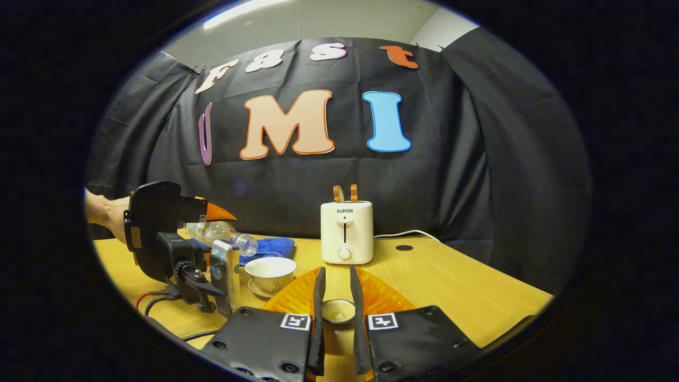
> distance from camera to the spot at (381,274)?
33.4cm
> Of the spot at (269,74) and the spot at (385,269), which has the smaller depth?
The spot at (385,269)
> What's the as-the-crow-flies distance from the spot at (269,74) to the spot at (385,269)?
108.5cm
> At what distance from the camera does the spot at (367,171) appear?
62.0cm
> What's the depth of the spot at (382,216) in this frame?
63.1cm
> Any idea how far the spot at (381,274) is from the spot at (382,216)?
32.5cm
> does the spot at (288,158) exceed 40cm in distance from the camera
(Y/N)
Y
